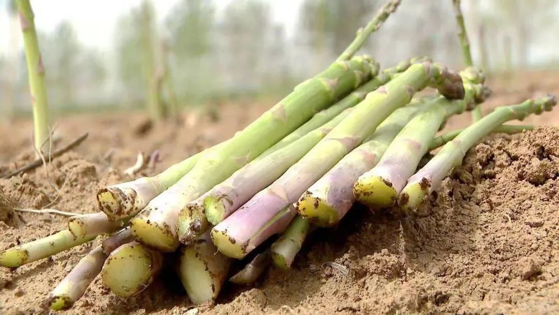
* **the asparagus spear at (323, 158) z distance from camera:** 392 millimetres
